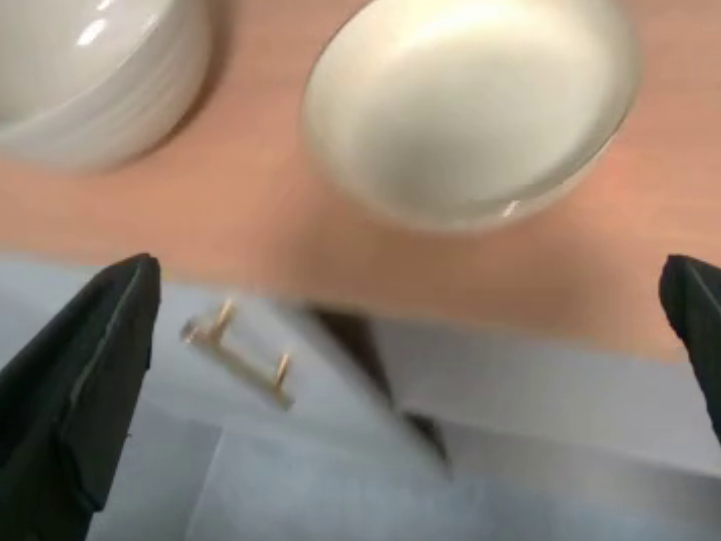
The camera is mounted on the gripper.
how far away is the spot at pixel (641, 134) from the camera in this shot
Tell me briefly.

From the viewpoint of this photo, the spot at pixel (641, 134) is 11.9 inches away.

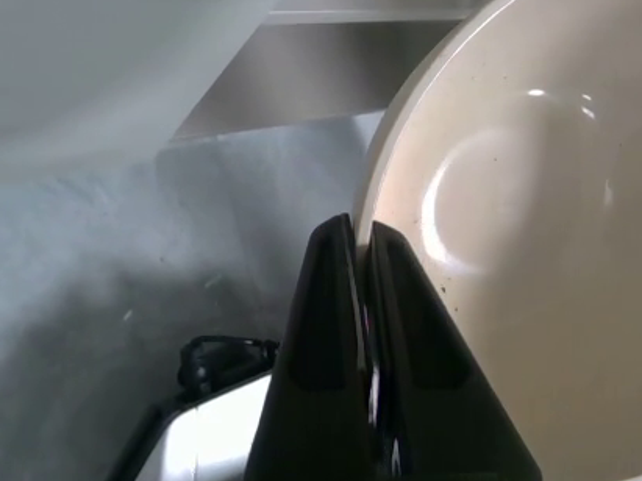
how far away is the spot at pixel (3, 422) from the camera in this shot
Tell me briefly.

From the viewpoint of this photo, the spot at pixel (3, 422) is 23.5 inches away.

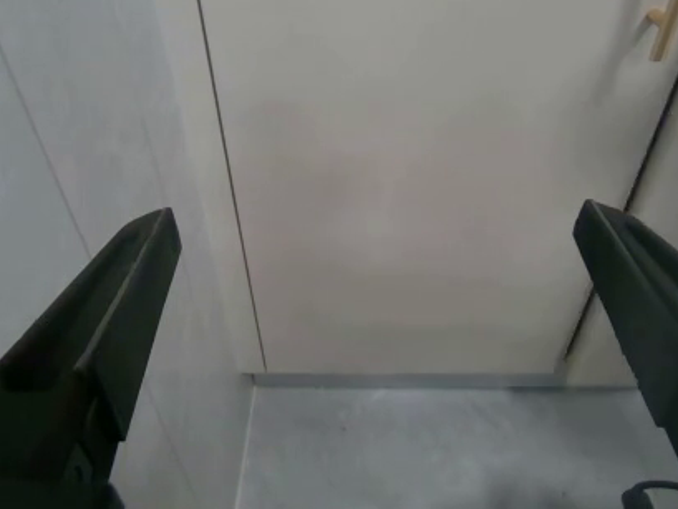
how far away is the spot at pixel (92, 9) from the camera in this shot
Tell me briefly.

From the viewpoint of this photo, the spot at pixel (92, 9) is 11.6 inches away.

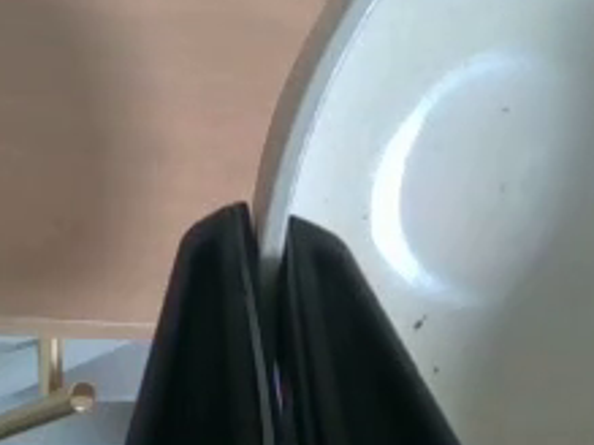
how far away is the spot at pixel (191, 194) from the camera in this shot
Tell me briefly.

From the viewpoint of this photo, the spot at pixel (191, 194) is 10.5 inches away.

